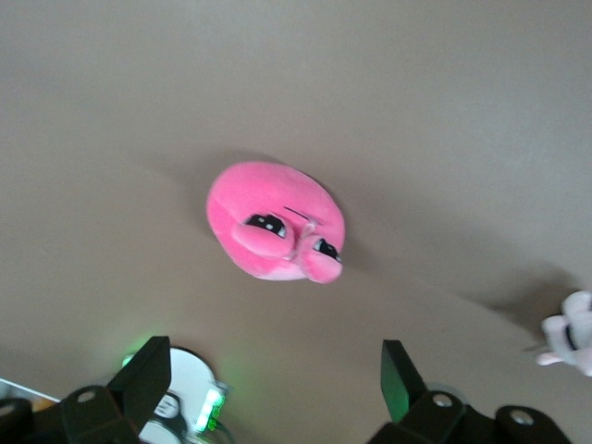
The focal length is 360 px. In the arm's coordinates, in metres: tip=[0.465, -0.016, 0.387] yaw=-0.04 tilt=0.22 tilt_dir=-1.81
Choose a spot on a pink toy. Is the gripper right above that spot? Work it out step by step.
Pink toy: at (276, 222)
Where the gripper would land: (299, 211)
Offset right in the image ≈ -0.022 m
Offset up in the image ≈ 0.000 m
Image right, in the arm's axes = (cos(yaw), sin(yaw)) = (cos(-0.04), sin(-0.04)) = (0.999, -0.040)
Image up, in the arm's axes = (-sin(yaw), cos(yaw)) = (0.040, 0.999)
Move = offset right × image right + offset up × image up = -0.022 × (0.999, -0.040) + 0.000 × (0.040, 0.999) = (-0.022, 0.001) m
Target = tip + move = (0.465, -0.016) + (-0.022, 0.001) = (0.443, -0.015) m
Distance to move = √((-0.022)² + 0.001²) = 0.022 m
Lined up (within 0.02 m)? 0.022 ≥ 0.02, so no
